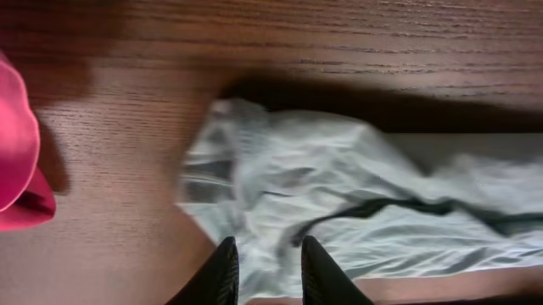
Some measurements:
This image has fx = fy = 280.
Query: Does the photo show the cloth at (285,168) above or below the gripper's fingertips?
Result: above
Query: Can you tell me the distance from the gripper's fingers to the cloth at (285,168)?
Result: 4.7 cm
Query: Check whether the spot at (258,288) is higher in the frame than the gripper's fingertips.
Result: no
